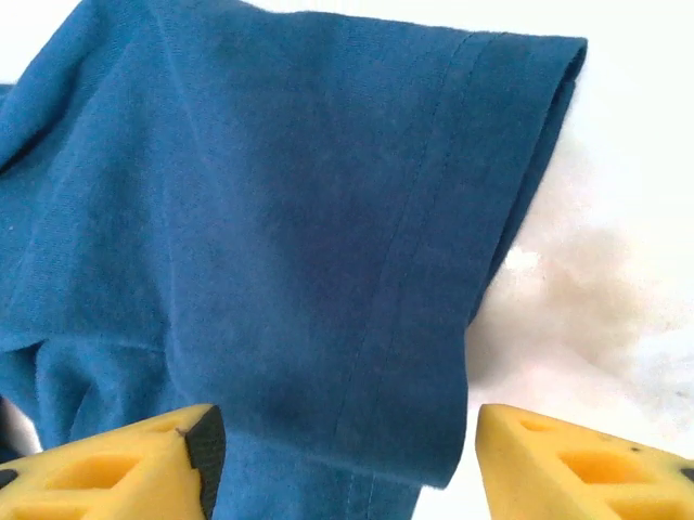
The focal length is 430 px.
[INFO] the dark navy t-shirt seen at (271, 195) depth (from camera): 115 mm
[INFO] point (406, 205) z-depth: 108 mm
[INFO] point (189, 280) distance to camera: 125 mm
[INFO] depth separation point (449, 28) to point (105, 235): 28 mm
[INFO] distance from camera to point (522, 16): 106 mm
